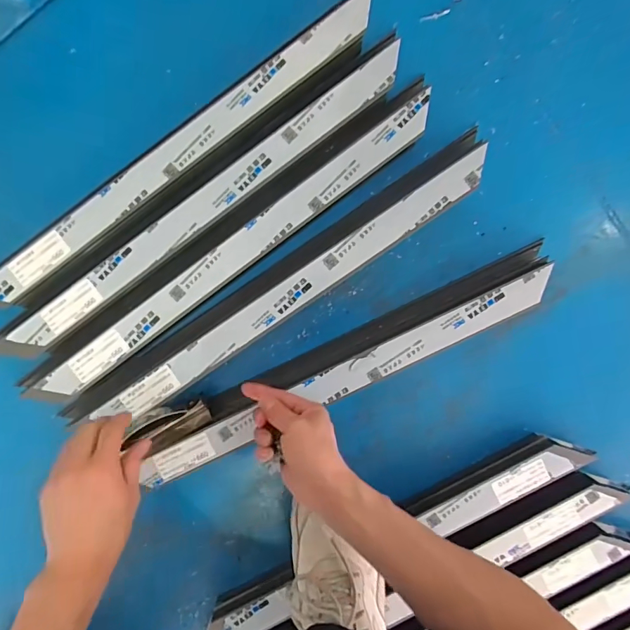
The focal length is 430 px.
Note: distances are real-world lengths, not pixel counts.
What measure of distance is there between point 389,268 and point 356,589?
1.217 feet

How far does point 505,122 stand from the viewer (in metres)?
0.554

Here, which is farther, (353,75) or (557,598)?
(557,598)

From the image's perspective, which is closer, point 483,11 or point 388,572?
point 388,572

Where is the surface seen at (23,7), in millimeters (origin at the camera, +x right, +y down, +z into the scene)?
(-349, -368, 520)

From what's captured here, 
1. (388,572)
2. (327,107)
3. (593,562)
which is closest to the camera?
(388,572)

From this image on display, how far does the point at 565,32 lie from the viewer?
546 mm

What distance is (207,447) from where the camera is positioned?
1.719 ft

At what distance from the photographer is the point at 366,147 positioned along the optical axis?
509mm

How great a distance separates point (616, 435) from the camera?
2.863ft

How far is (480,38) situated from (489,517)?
602mm

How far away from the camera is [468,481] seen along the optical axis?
23.30 inches

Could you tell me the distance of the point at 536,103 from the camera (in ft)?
1.823

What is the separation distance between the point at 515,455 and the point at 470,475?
0.065 metres

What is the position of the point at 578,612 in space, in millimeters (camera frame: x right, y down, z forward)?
(340, 384, 561)

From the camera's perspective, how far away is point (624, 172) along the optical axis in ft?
1.871

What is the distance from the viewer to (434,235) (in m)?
0.563

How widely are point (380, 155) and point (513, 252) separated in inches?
8.45

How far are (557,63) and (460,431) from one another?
490 mm

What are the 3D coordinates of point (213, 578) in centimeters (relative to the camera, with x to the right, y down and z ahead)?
(-13.5, 35.0, 57.7)

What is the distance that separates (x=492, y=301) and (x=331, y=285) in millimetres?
194

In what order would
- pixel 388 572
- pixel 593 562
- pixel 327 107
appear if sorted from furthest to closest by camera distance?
1. pixel 593 562
2. pixel 327 107
3. pixel 388 572

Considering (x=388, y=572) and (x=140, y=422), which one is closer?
(x=388, y=572)
